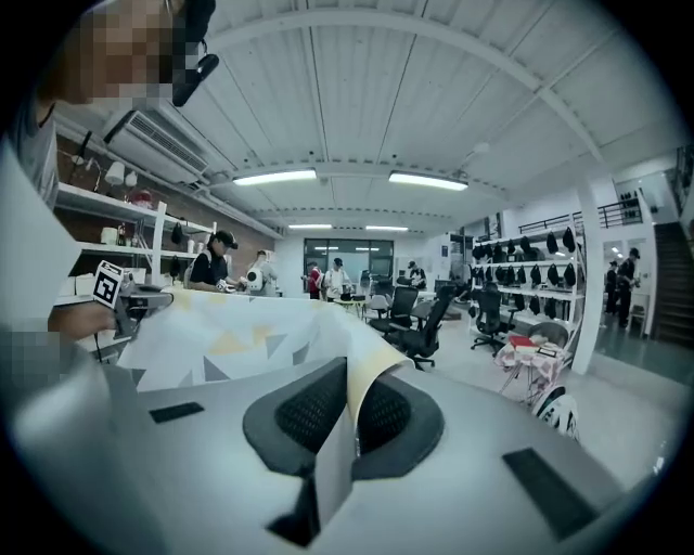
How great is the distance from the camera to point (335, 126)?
1.763 metres

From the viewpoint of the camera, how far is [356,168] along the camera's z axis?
2693mm

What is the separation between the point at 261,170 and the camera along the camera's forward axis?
252.8 centimetres
